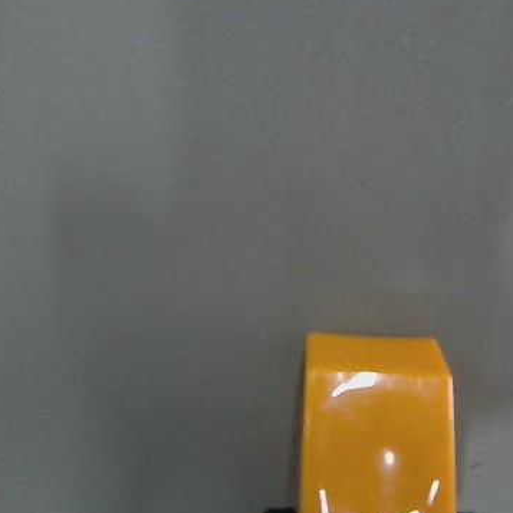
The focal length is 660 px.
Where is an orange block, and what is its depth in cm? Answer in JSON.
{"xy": [377, 433], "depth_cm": 13.8}
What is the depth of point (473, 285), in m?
0.16
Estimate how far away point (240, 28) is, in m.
0.15
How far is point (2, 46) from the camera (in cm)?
14.6
